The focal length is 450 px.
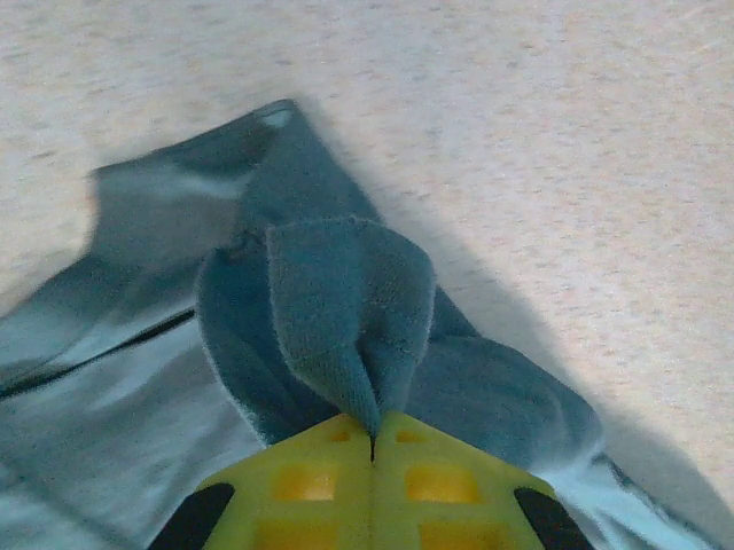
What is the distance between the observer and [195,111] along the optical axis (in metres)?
0.214

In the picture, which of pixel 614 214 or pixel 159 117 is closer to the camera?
pixel 159 117

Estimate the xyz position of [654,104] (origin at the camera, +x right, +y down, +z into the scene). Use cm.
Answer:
(21.4, -12.6, 32.9)

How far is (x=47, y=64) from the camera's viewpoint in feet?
0.631

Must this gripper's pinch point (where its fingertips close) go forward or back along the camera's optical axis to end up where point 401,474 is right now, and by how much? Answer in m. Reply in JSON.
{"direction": "back", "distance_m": 0.027}

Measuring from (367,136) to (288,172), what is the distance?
0.168 ft

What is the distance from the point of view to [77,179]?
0.196 m

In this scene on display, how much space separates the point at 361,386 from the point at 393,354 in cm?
2.2

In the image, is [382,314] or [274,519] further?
[382,314]

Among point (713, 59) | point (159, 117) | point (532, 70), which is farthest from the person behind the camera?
point (713, 59)

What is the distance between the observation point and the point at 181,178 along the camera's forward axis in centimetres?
20.9

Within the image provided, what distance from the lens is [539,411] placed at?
0.247 metres

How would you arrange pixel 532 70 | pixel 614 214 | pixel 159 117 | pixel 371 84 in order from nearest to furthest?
pixel 159 117 → pixel 371 84 → pixel 532 70 → pixel 614 214

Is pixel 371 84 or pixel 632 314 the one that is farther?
pixel 632 314

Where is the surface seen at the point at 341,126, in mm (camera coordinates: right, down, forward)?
(-14, -80, 240)

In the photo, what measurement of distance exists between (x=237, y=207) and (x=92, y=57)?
9.1 cm

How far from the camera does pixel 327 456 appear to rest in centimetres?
7.1

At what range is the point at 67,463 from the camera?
18.6cm

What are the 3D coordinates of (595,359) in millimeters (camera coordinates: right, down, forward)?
(159, 59, 308)

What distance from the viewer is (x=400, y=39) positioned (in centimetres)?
25.3

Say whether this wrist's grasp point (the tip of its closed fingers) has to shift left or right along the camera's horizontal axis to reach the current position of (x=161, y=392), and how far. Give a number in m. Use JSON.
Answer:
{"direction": "left", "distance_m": 0.095}

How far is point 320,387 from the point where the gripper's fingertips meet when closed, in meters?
0.015

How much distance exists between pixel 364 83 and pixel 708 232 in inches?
11.89

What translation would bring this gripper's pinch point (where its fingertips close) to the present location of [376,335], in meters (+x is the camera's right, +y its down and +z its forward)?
(0.001, -0.019, 0.019)

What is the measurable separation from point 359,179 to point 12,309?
170 millimetres

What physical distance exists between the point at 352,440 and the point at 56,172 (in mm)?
192

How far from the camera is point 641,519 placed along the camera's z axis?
12.22 inches
